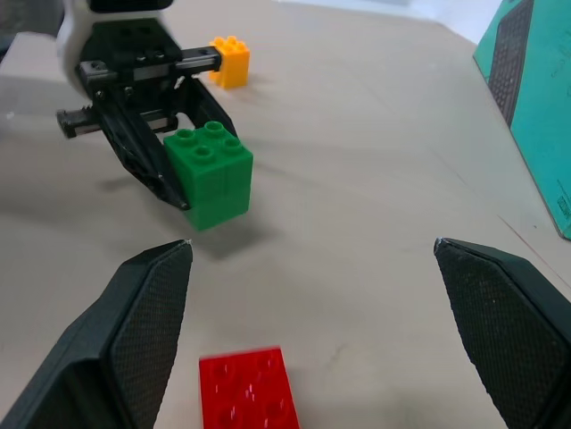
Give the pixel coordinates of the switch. I can't see the switch here.
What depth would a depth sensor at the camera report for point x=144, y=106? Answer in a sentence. Point x=144, y=106 sits 19.5 centimetres from the camera.
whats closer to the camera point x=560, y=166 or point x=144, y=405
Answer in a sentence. Comparing how far point x=560, y=166 and point x=144, y=405 are from the camera, the nearer is point x=144, y=405.
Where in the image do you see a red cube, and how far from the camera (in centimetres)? x=244, y=388, 12.2 centimetres
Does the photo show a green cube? yes
